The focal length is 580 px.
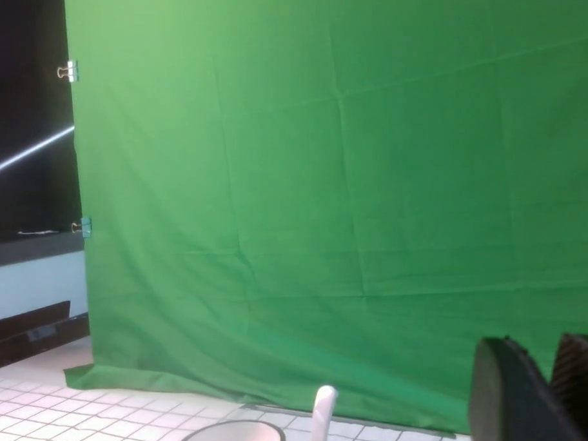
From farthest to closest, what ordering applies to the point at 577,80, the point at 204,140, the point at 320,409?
1. the point at 204,140
2. the point at 577,80
3. the point at 320,409

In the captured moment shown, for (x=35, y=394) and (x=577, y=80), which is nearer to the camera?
(x=577, y=80)

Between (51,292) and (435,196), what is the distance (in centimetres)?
194.4

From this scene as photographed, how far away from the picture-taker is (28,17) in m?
1.207

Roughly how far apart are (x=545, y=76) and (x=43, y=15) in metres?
0.989

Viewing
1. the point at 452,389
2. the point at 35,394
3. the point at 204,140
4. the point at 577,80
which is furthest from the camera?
the point at 35,394

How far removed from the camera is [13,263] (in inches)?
84.66

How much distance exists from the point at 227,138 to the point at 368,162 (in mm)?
222

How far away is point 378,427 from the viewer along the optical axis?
709 mm

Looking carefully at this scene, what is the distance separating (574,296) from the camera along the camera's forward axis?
24.30 inches

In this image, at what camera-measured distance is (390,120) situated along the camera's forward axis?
2.332 feet

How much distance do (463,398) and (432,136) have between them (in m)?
0.311

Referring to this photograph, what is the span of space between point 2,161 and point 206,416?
2.454 feet

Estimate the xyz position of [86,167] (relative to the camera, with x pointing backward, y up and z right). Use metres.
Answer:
(-0.989, 0.088, -0.343)

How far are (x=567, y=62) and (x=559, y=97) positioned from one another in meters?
0.036

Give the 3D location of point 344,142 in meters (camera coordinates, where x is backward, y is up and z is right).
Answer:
(-0.744, 0.099, 0.065)

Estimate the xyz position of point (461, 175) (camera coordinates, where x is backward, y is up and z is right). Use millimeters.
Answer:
(-671, 53, 194)

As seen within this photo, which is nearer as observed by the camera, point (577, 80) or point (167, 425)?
point (577, 80)

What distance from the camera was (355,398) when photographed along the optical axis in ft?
2.436

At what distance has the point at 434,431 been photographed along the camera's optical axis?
68.6 cm

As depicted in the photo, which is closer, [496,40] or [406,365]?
[496,40]

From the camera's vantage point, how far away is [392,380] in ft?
2.376

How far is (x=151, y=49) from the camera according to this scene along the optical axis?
90.2 centimetres
